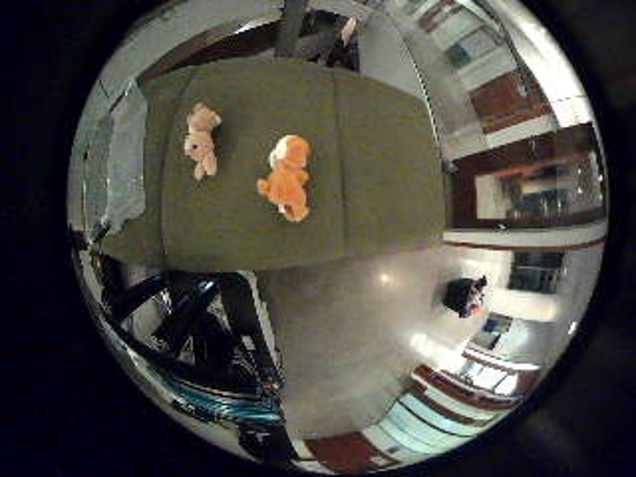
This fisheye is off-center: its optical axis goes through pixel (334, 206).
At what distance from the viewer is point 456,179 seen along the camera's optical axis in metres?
1.399

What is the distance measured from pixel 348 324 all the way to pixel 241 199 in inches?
44.00

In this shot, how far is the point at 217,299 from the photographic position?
362 millimetres

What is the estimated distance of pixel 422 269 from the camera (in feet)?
3.944

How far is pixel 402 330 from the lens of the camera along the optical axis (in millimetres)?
1087

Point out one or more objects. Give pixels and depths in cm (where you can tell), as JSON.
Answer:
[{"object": "small tan teddy", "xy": [201, 140]}, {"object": "green table", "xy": [378, 189], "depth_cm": 50.2}, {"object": "clear plastic container", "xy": [116, 169]}, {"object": "shiny floor", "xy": [378, 318], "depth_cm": 100.0}]

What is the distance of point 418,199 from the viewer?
1.889ft

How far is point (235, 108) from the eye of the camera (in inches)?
13.45

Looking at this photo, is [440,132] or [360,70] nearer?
[440,132]

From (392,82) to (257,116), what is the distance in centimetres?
296.8

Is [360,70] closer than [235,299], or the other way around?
[235,299]

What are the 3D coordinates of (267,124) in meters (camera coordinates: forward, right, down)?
(0.378, -0.201, -0.231)

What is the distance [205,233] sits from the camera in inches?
11.88

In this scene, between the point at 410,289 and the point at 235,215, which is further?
the point at 410,289

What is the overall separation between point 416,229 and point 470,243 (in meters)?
1.049

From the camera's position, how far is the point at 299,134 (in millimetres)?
411

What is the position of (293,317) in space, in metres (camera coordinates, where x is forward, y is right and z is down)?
(0.781, -0.275, 0.721)

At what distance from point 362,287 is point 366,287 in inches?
1.37
